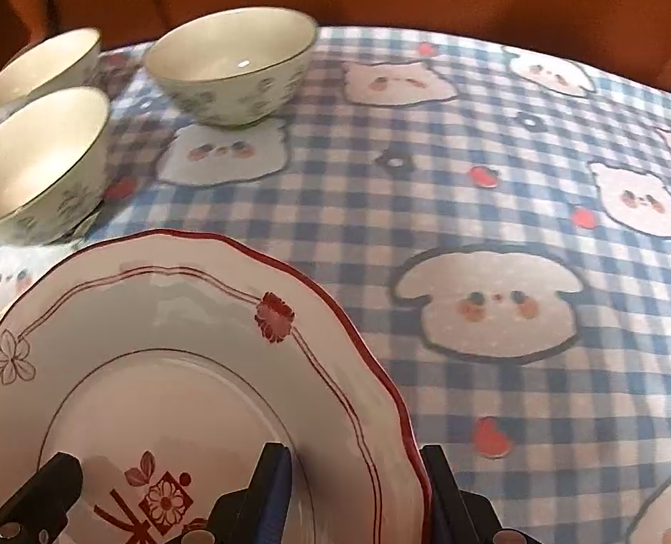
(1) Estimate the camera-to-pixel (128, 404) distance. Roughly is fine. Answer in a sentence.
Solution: From the viewpoint of this photo, pixel (128, 404) is 13cm away.
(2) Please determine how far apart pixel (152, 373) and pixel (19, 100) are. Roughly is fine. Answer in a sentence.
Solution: The Euclidean distance from pixel (152, 373) to pixel (19, 100) measures 30cm.
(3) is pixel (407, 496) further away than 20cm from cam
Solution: no
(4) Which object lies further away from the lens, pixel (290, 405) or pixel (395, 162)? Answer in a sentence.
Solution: In this photo, of pixel (290, 405) and pixel (395, 162), the more distant one is pixel (395, 162).
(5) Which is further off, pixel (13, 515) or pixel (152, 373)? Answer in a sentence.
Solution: Ranking pixel (13, 515) and pixel (152, 373) by depth, the farther comes out as pixel (152, 373).
